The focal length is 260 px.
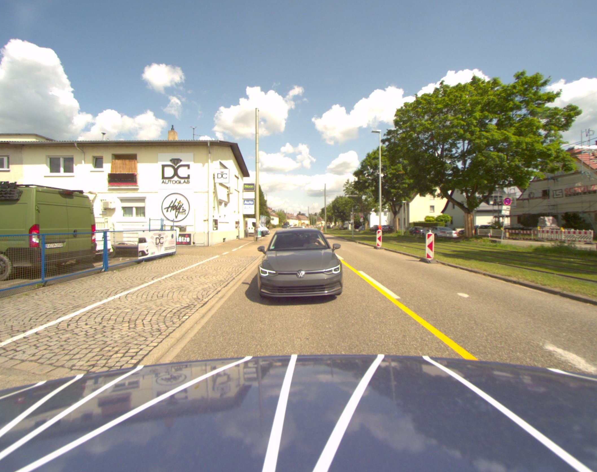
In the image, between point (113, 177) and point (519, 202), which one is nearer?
point (113, 177)

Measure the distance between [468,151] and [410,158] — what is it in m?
4.59

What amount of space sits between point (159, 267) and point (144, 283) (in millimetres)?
2623

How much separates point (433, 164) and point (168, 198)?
22.5 m

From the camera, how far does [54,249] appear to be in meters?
7.11

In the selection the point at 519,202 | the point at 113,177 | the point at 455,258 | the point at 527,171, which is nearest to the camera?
the point at 455,258

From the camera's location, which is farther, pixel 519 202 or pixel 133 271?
pixel 519 202

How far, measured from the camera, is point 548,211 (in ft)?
98.1

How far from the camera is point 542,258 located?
12.5 metres

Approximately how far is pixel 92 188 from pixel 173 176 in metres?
5.79

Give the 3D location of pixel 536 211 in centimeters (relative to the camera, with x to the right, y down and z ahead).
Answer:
(2880, -298, 3144)

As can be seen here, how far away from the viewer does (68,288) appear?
6.54 m

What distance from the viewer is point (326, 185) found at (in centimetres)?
5235

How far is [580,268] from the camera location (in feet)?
32.3

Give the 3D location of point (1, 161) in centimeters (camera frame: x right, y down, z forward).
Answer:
(-2364, -591, 1983)

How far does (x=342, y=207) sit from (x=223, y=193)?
183ft

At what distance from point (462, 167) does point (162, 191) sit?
28.0 metres

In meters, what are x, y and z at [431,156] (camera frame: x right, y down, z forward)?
(11.67, -7.03, 22.53)

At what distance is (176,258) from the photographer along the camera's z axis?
12.2 metres

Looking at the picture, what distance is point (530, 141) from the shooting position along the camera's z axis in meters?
18.3

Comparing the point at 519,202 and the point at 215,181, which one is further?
the point at 519,202

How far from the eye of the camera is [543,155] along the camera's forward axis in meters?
17.8

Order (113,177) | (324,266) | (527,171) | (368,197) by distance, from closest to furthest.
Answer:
(324,266) → (113,177) → (527,171) → (368,197)
